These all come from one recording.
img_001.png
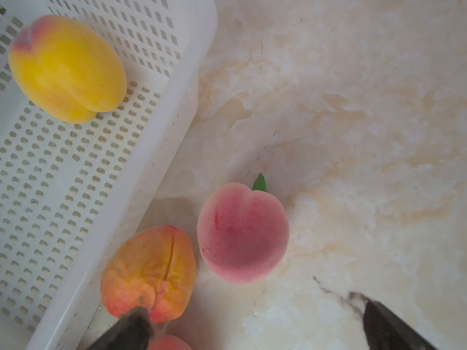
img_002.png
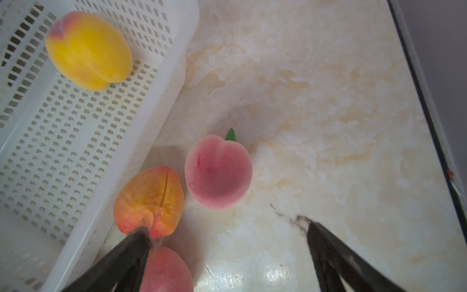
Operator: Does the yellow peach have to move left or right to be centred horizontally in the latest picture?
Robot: right
